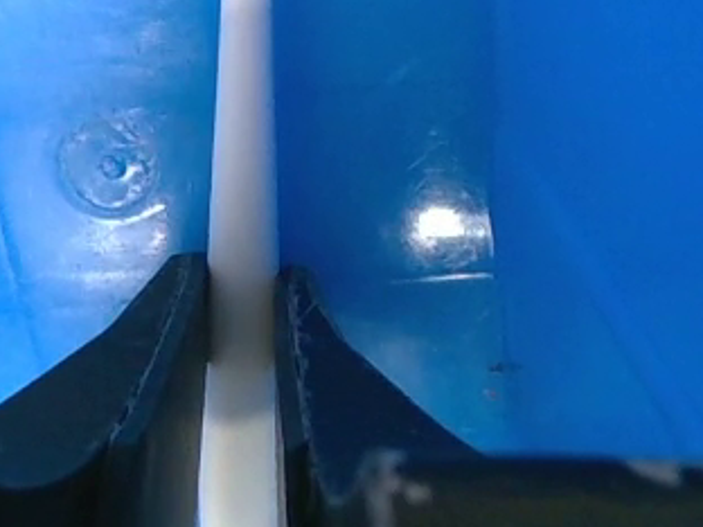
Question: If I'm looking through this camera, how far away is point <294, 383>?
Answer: 9.4 cm.

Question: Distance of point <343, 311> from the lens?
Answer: 15.9 cm.

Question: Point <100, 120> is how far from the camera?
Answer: 14.2 cm.

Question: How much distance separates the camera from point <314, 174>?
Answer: 14.8 cm.

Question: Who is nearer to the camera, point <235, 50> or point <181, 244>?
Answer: Point <235, 50>.

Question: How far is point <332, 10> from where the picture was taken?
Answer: 13.6 cm.

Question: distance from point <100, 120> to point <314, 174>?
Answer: 3.7 cm.

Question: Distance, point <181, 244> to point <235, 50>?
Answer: 3.9 cm.

